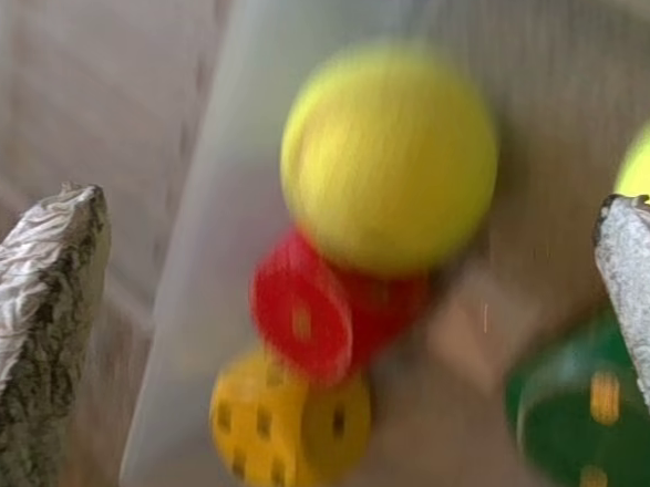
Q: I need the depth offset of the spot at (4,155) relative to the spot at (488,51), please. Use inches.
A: roughly 7.8 in
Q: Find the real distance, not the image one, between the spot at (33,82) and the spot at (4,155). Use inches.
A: roughly 2.6 in
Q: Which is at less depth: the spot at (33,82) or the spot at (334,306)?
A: the spot at (334,306)
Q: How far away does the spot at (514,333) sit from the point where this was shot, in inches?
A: roughly 10.4 in
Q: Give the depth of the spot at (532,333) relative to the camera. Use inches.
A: roughly 10.3 in
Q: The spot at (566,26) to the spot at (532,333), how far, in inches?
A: roughly 4.2 in
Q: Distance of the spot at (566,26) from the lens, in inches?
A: roughly 8.9 in
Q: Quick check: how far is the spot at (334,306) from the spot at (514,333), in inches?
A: roughly 2.8 in
